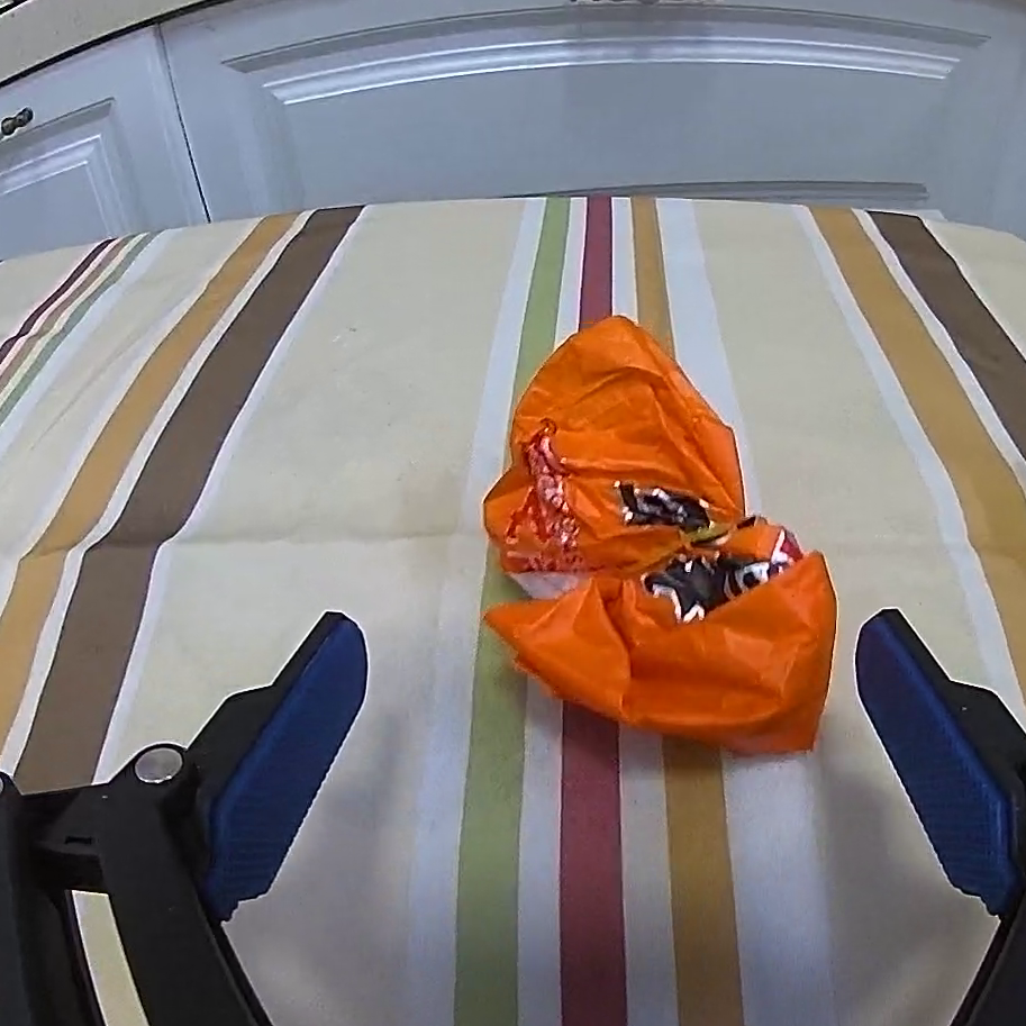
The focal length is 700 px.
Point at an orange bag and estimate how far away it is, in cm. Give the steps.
Pixel: (689, 617)
Opposite edges: (524, 669), (743, 501)
Size in pixels = sqrt((743 - 524)^2 + (669 - 501)^2) = 276 px
Physical size: about 5.2 cm
Distance from the camera = focal length * physical size / size in pixels = 700 * 5.2 / 276 = 13.2 cm
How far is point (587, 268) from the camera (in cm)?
27.5
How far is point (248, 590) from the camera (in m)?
0.161
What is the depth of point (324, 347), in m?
0.238
